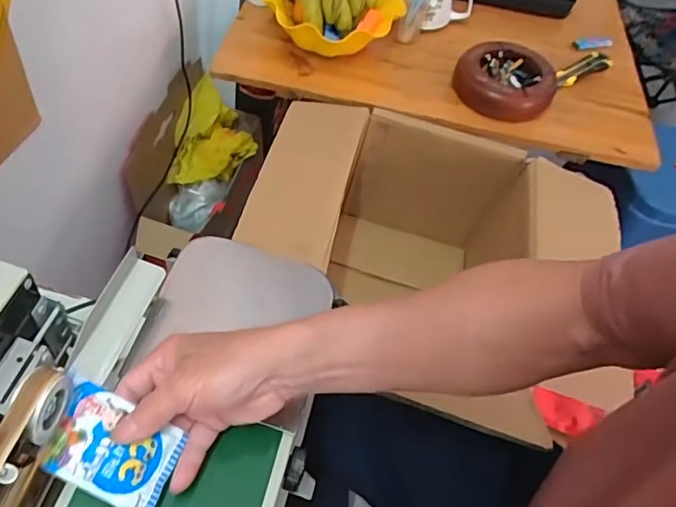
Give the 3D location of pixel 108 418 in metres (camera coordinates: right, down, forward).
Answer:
(-0.168, 0.120, 0.379)

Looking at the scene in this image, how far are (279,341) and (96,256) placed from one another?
0.96 metres

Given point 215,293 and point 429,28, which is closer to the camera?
point 215,293

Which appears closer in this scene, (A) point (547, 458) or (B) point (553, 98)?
(A) point (547, 458)

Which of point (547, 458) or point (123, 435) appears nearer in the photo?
point (123, 435)

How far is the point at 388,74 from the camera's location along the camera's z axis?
1007mm

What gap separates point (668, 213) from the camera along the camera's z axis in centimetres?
115.9

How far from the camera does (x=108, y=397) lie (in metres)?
0.39

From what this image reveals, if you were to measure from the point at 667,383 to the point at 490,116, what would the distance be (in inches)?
29.29

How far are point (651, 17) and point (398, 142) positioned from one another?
4.146 ft

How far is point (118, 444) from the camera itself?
1.223 ft

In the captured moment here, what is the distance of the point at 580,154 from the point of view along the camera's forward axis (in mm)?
982

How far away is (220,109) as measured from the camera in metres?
1.16

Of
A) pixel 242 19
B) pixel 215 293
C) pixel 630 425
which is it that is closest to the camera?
pixel 630 425

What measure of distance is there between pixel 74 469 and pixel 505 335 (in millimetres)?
319

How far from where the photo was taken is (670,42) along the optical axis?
67.85 inches

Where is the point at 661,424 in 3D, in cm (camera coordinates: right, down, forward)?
(16.2, 8.7, 30.4)

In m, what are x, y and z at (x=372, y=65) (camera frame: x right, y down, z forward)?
(0.059, -0.341, 1.008)

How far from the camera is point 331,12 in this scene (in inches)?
37.95

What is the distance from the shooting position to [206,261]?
0.52 metres

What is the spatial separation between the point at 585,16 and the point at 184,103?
0.89 meters

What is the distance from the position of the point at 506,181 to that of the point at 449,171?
0.297 ft

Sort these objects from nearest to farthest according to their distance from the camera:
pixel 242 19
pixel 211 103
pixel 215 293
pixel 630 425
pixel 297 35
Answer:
pixel 630 425
pixel 215 293
pixel 297 35
pixel 242 19
pixel 211 103
